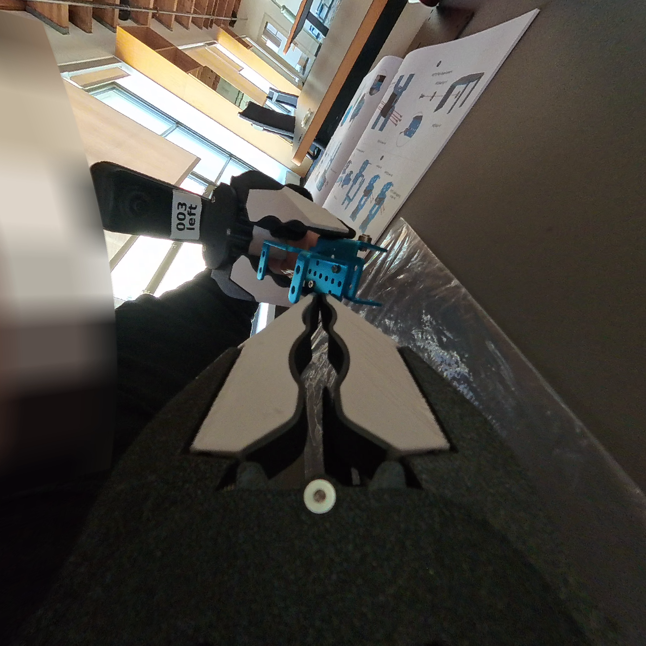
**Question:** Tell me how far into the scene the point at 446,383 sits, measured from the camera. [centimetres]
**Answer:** It's roughly 8.1 centimetres from the lens.

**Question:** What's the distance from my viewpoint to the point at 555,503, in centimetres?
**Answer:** Its depth is about 8.9 centimetres.

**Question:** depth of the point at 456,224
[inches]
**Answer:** Close to 6.7 inches.

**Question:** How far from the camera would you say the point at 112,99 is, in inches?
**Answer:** Looks like 132.1 inches.

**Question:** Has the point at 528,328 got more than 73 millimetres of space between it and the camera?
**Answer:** Yes

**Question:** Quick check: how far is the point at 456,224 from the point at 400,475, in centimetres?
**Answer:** Around 16.3 centimetres, point to point.

